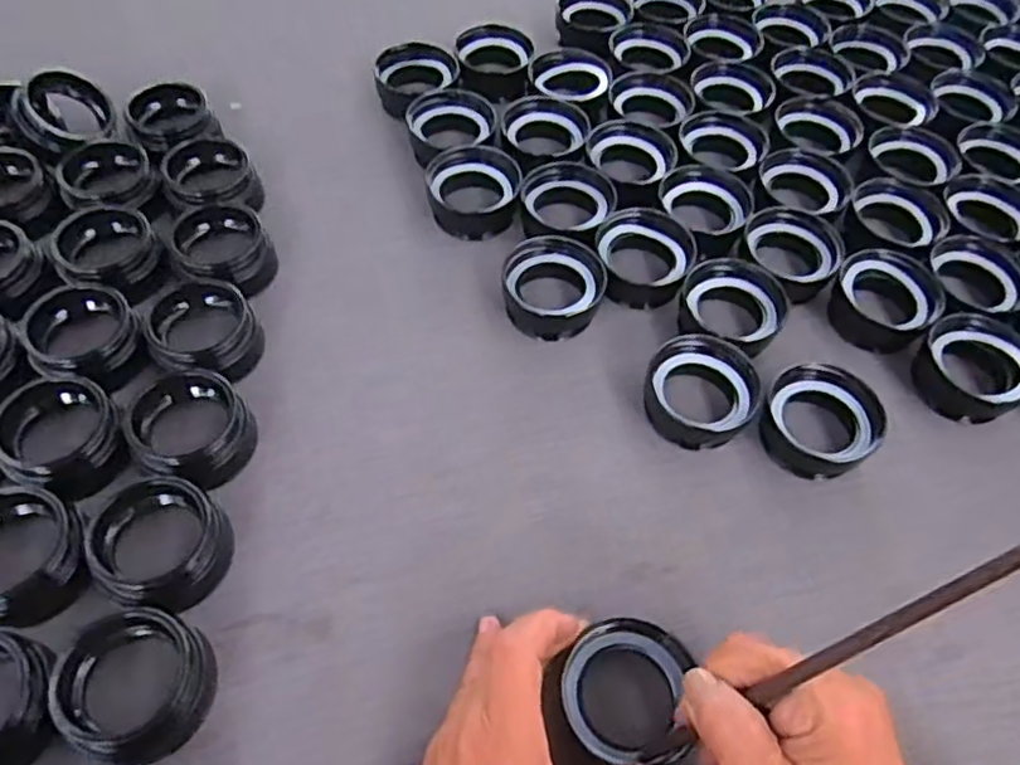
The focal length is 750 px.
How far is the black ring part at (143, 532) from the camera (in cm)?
38.2
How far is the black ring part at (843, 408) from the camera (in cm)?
46.3
